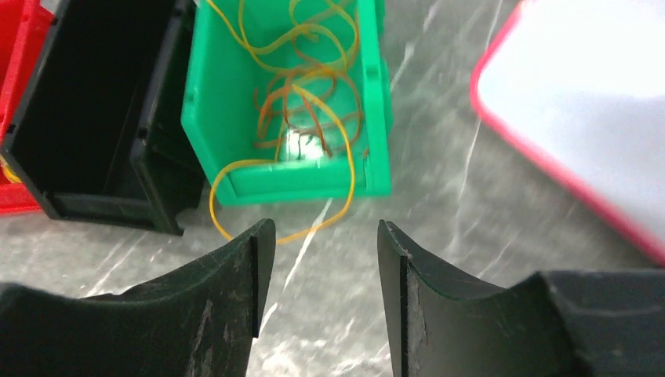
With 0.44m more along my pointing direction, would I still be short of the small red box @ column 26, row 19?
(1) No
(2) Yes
1

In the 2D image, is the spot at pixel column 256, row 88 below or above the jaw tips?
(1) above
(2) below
1

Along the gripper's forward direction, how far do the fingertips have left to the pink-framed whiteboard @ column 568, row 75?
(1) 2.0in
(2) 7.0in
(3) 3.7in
3

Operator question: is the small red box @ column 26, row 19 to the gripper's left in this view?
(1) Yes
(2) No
1

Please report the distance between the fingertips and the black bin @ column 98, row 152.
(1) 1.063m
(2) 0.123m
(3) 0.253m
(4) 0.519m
3

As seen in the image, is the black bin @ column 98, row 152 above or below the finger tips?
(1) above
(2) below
1

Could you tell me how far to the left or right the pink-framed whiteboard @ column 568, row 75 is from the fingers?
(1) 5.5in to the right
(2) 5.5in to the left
1

